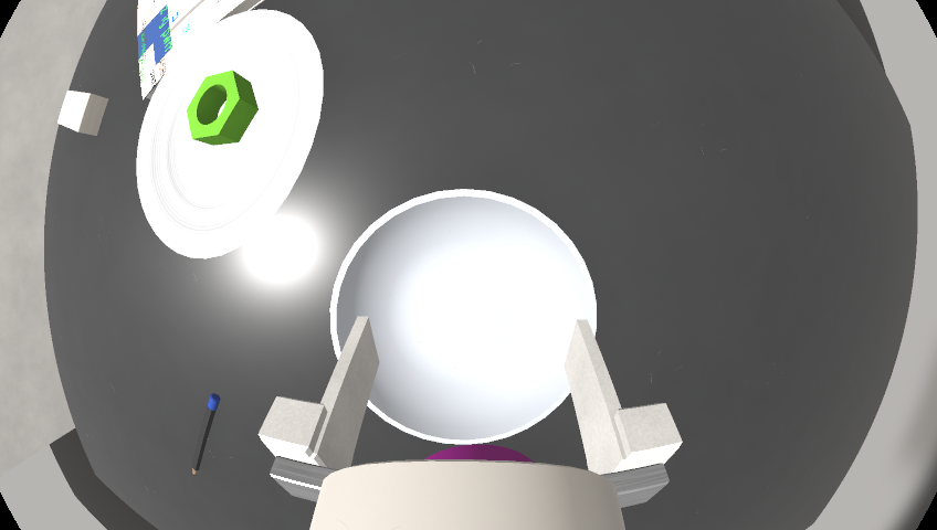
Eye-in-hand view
Operator: After a 3.5 centimetres push forward along its pointing axis, is the end effector still shy of pixel (x=490, y=213)?
Robot: Yes
Operator: If I wanted my jaws lined up with the pencil near (x=204, y=431), how far would I slide sideways?
Robot: Left 20 centimetres
Operator: Of the plate near (x=246, y=172) and the bowl near (x=464, y=314), which do my fingertips lie closer to?
Robot: The bowl
Operator: Would you say the nut near (x=211, y=106) is less than 10 centimetres from the gripper's fingertips?
Robot: No
